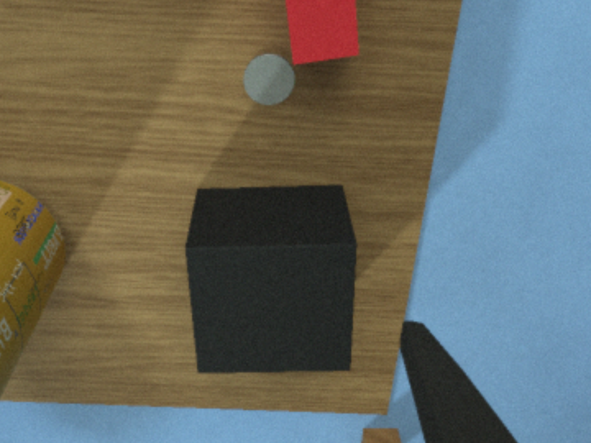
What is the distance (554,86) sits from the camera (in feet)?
1.020

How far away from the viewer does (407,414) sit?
15.76 inches

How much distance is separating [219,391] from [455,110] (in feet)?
0.664

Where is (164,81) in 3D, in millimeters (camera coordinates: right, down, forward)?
(-58, -63, 298)

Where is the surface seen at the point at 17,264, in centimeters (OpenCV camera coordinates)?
(-11.8, 1.9, 27.6)

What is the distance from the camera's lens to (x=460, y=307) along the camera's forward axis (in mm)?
365

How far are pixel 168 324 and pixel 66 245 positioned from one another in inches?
2.75

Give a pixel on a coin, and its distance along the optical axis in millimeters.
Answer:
[268,79], 298 millimeters

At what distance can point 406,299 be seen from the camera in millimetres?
358

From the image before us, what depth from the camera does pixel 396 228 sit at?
338 millimetres

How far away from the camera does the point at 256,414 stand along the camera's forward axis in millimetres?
396

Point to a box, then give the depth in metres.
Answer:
(271, 279), 0.279 metres

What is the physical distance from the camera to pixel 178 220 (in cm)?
33.1

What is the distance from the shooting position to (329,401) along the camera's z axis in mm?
390
